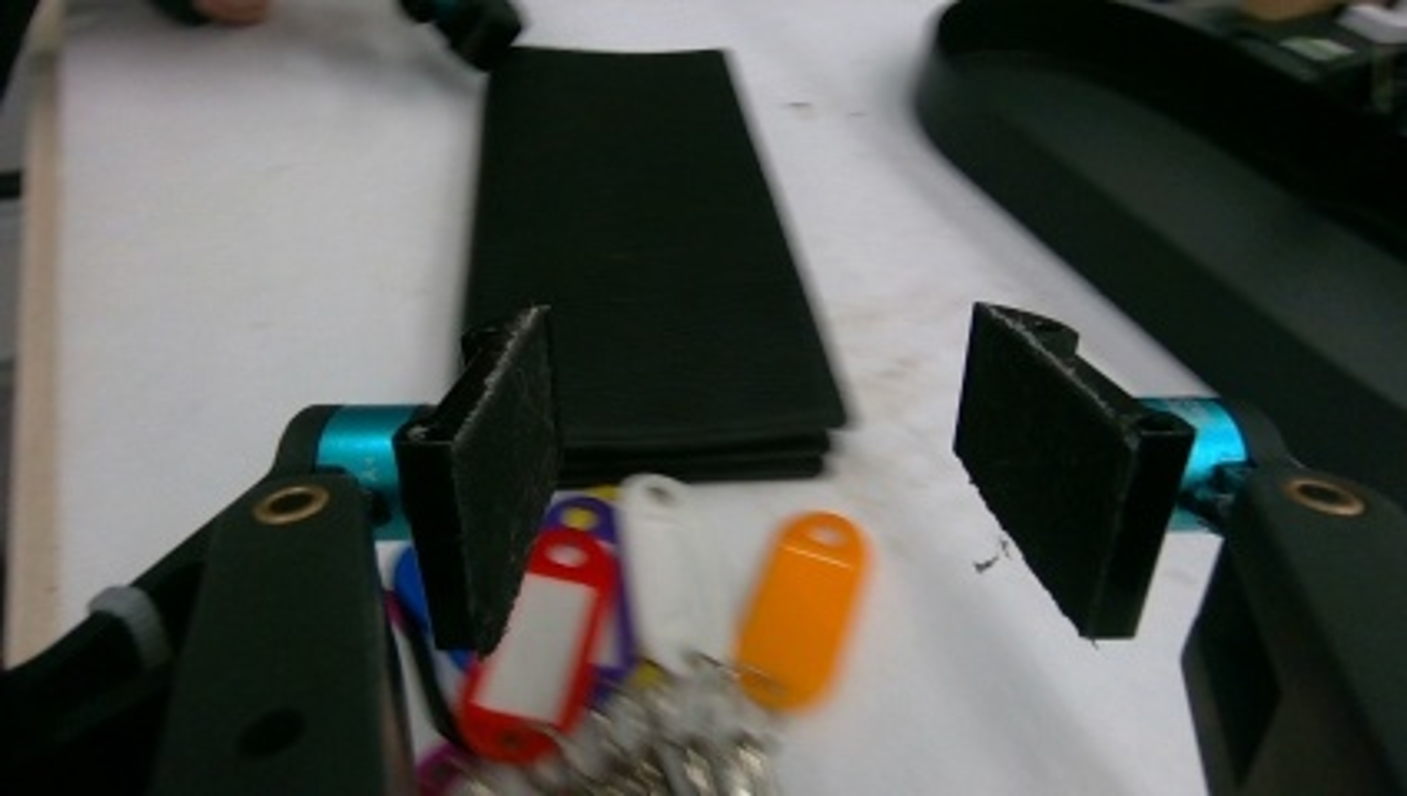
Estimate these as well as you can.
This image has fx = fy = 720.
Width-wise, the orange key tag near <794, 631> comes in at 0.021 m.
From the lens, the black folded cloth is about 0.226 m away.
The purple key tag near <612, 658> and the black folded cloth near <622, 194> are 0.144 m apart.
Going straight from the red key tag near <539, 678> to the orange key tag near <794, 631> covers 0.052 m.
